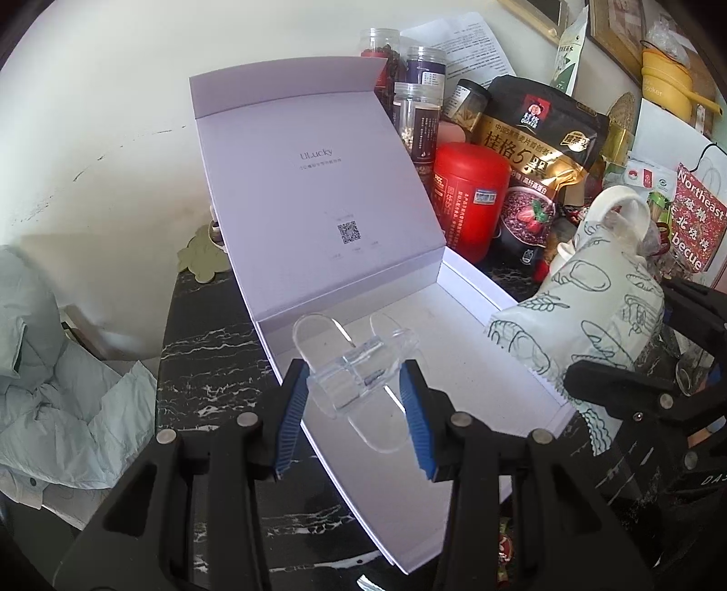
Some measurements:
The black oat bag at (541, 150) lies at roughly 10.9 inches from the camera.
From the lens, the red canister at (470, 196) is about 11.6 inches away.
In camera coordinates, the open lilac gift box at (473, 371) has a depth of 9.9 inches.
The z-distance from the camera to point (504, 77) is 11.9 inches.
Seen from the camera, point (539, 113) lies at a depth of 10.5 inches.
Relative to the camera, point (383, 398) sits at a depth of 9.2 inches.
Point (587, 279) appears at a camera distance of 3.4 inches.
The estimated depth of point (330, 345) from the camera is 10.8 inches.
